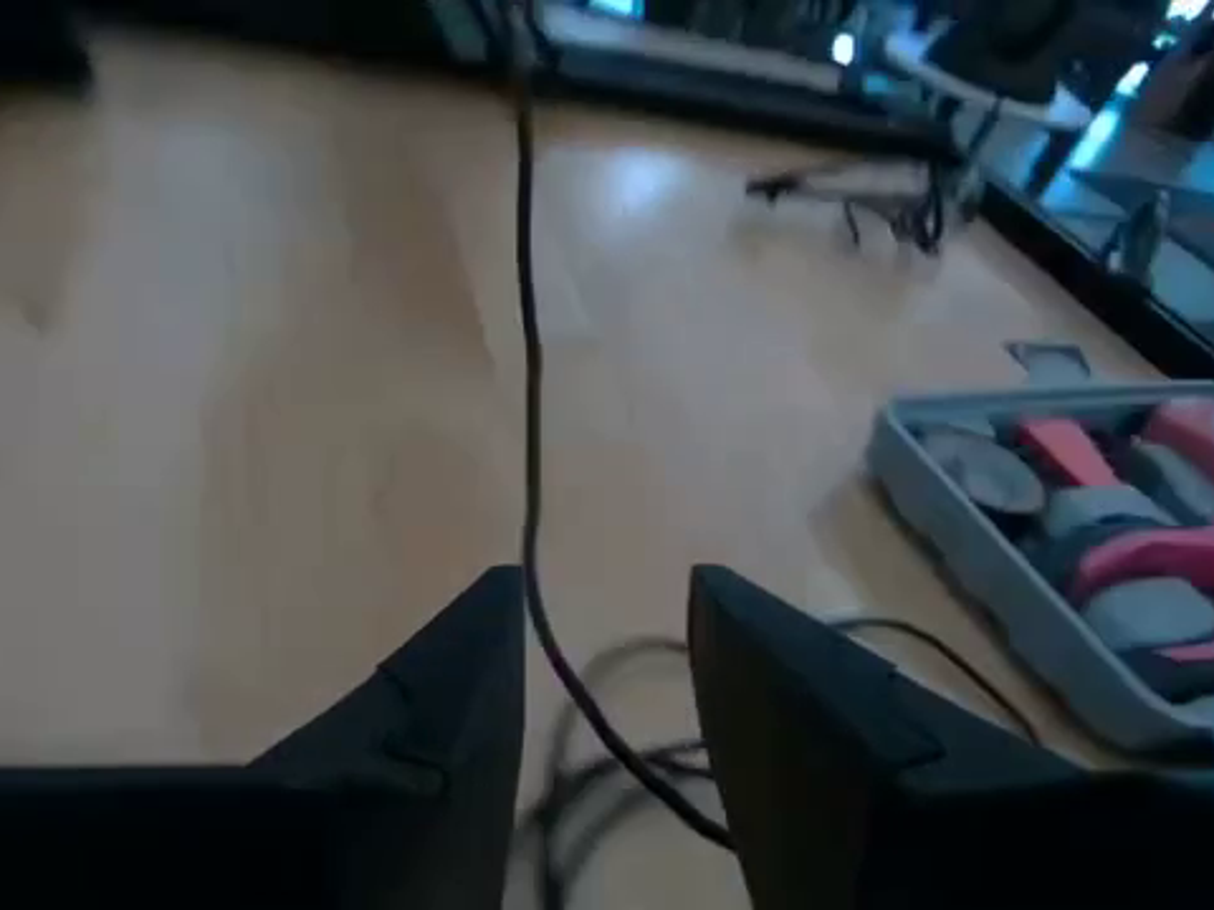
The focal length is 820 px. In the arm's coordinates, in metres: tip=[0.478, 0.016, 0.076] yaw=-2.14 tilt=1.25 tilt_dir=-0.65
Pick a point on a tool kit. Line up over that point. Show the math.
Tool kit: pixel (1116, 506)
Spot straight below the gripper: (495, 852)
Gap right in the picture ≈ 0.193 m
Gap up in the picture ≈ 0.116 m
Picture right, in the arm's axes = (cos(yaw), sin(yaw)) = (cos(-2.14), sin(-2.14)) = (-0.539, -0.842)
Picture up, in the arm's axes = (-sin(yaw), cos(yaw)) = (0.842, -0.539)
Move = gap right × picture right + gap up × picture up = 0.193 × (-0.539, -0.842) + 0.116 × (0.842, -0.539) = (-0.006, -0.225) m
New position = tip + move = (0.478, 0.016) + (-0.006, -0.225) = (0.472, -0.209) m
Length of the move = √((-0.006)² + (-0.225)²) = 0.225 m
Lined up already (within 0.02 m)? 0.225 ≥ 0.02, so no
